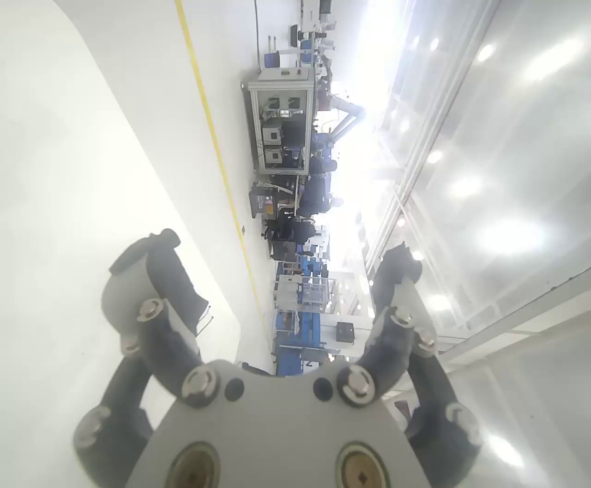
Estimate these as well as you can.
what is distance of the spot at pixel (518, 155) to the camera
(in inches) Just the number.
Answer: 126.3
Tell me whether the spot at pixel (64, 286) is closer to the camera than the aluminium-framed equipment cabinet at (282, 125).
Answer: yes
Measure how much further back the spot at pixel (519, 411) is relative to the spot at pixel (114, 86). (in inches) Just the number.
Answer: 101.7
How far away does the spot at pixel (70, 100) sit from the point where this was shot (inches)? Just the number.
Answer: 8.9
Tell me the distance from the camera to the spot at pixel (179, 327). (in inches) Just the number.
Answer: 3.0
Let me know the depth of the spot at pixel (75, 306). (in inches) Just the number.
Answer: 9.5
